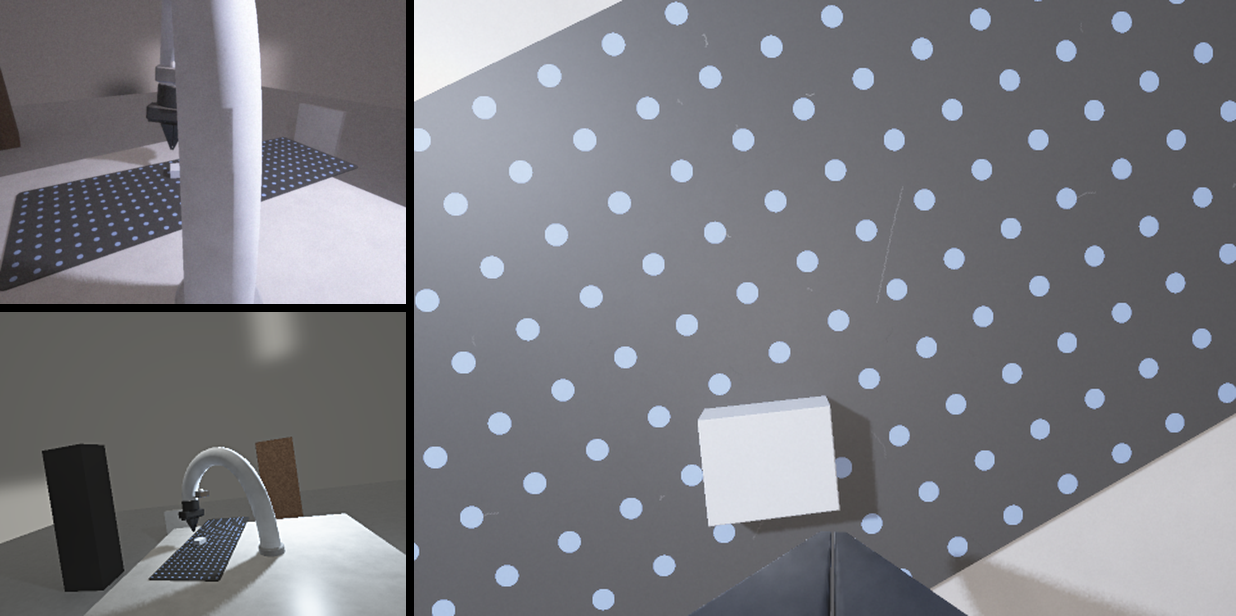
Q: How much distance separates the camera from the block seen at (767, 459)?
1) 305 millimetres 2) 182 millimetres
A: 2
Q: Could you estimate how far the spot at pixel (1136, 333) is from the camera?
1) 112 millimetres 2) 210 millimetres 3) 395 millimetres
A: 2
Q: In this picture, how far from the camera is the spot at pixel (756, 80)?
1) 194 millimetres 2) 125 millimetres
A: 1
